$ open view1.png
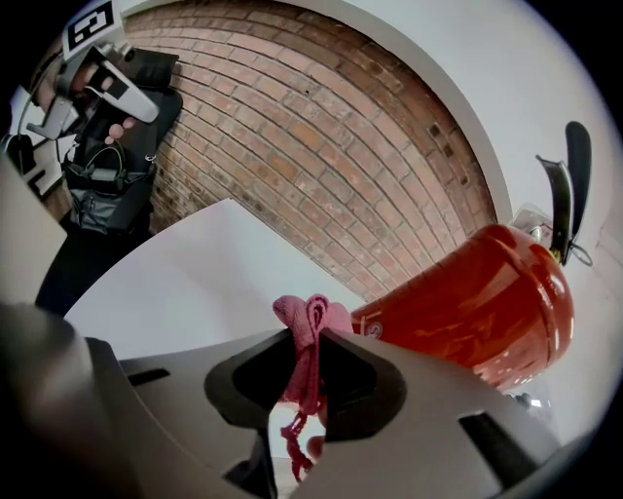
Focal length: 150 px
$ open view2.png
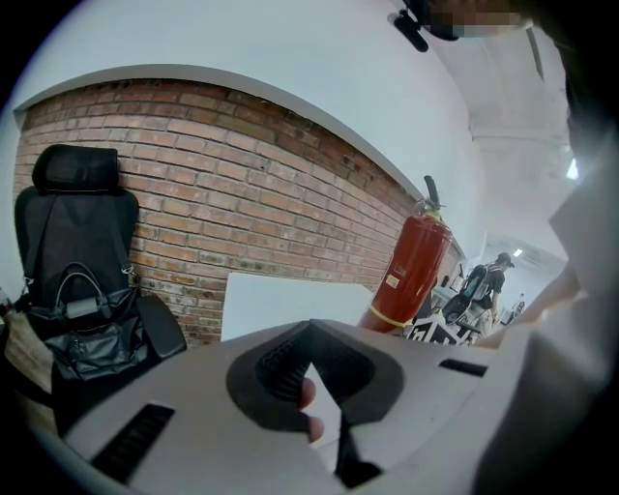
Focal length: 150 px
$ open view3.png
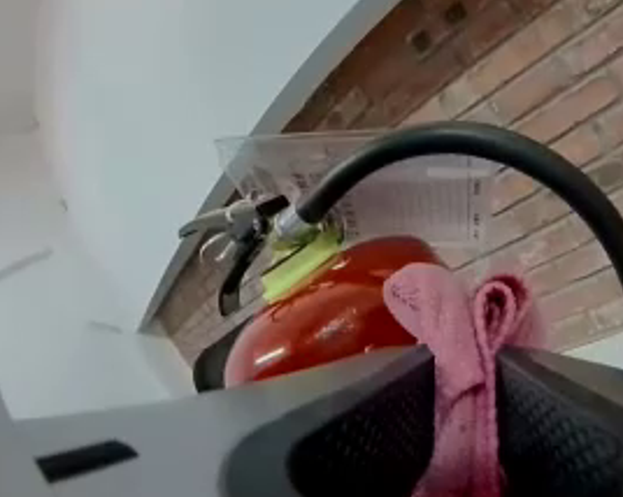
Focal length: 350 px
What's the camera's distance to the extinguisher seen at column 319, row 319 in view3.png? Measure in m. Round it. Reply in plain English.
The depth is 0.15 m.
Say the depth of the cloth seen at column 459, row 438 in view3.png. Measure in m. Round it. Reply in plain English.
Around 0.10 m.
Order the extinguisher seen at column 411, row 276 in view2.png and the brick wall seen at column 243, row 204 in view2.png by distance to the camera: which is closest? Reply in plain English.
That would be the extinguisher.
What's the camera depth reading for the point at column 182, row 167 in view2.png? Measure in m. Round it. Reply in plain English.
0.39 m from the camera.
